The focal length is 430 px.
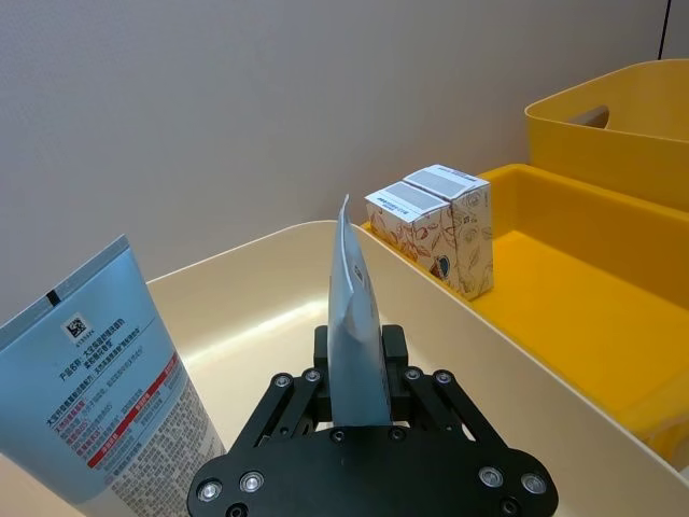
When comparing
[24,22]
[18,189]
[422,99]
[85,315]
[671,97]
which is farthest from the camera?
[671,97]

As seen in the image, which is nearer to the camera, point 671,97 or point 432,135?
point 432,135

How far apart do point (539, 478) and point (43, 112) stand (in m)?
0.323

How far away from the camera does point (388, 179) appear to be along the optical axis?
38.5 centimetres

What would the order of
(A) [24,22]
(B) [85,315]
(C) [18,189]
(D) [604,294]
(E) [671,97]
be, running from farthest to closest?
(E) [671,97] > (D) [604,294] > (C) [18,189] > (A) [24,22] > (B) [85,315]

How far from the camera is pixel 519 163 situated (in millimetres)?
440

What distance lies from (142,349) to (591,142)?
13.33 inches

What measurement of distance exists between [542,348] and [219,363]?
0.825ft

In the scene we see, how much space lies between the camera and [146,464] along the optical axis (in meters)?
0.157

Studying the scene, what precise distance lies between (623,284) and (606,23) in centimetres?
26.9

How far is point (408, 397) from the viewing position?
0.520 ft

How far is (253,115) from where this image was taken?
0.316 meters

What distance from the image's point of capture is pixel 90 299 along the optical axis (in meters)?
0.148

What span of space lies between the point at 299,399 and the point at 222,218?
0.219m

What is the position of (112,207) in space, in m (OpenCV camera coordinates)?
(-0.167, -0.038, 0.303)

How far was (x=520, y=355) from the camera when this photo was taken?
0.201m

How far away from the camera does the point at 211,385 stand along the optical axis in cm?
33.3

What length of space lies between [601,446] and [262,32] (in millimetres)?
310

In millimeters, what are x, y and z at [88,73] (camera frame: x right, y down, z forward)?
(-161, -118, 265)

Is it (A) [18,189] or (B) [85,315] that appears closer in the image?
(B) [85,315]

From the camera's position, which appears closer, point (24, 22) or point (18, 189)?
point (24, 22)

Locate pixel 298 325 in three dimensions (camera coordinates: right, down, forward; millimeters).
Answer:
(-39, 57, 373)

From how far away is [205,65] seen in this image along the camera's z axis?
0.948 feet
